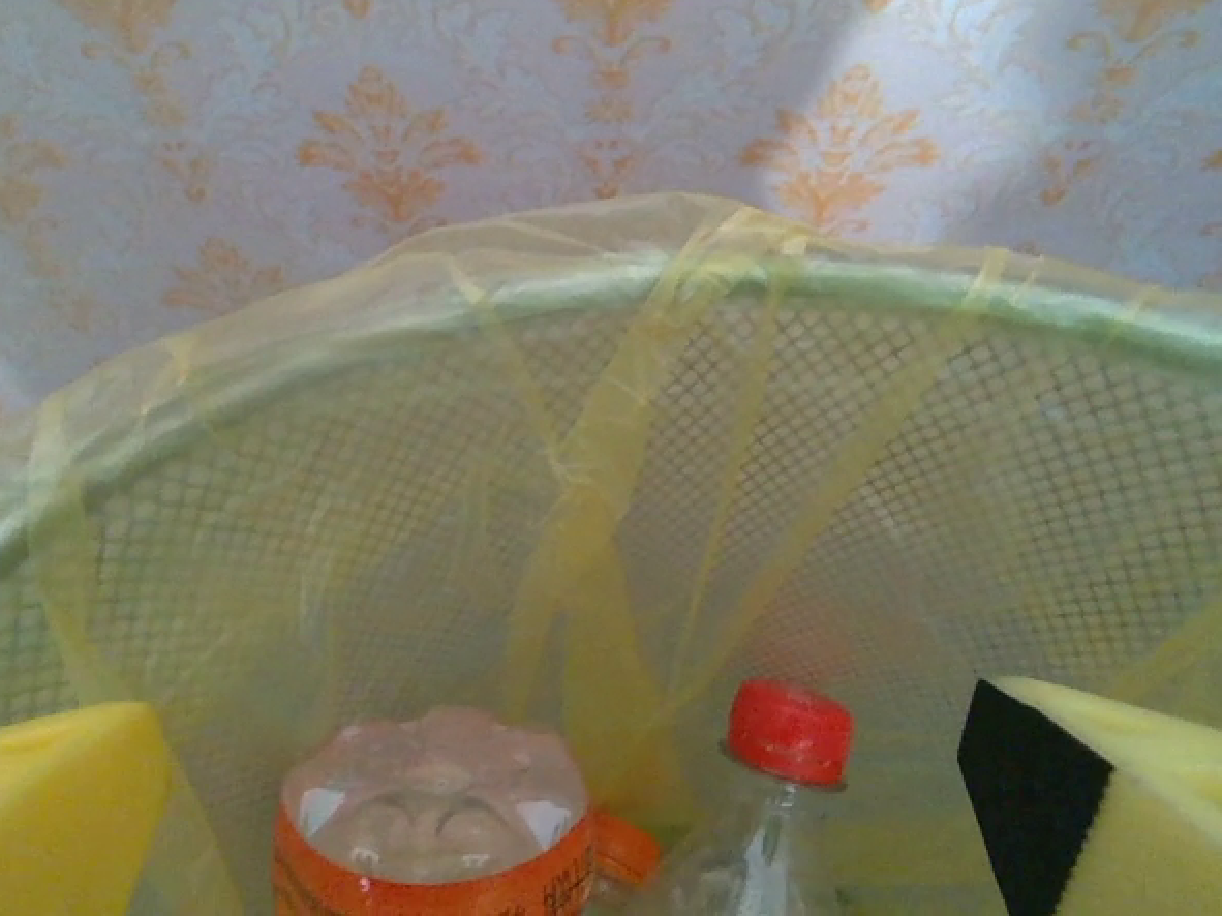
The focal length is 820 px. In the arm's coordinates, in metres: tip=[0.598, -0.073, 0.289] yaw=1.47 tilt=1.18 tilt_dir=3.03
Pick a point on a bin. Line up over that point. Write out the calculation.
Bin: at (575, 466)
Spot straight below the gripper: (561, 875)
Gap right in the image ≈ 0.003 m
Gap up in the image ≈ 0.060 m
Image right, in the arm's axes = (cos(yaw), sin(yaw)) = (cos(1.47), sin(1.47)) = (0.101, 0.995)
Image up, in the arm's axes = (-sin(yaw), cos(yaw)) = (-0.995, 0.101)
Move = gap right * image right + gap up * image up = 0.003 * (0.101, 0.995) + 0.060 * (-0.995, 0.101) = (-0.059, 0.009) m
Goal = tip + move = (0.598, -0.073) + (-0.059, 0.009) = (0.539, -0.064) m
Distance to move = sqrt((-0.059)^2 + 0.009^2) = 0.060 m
Lined up before moving (within 0.02 m)? 0.060 >= 0.02, so no
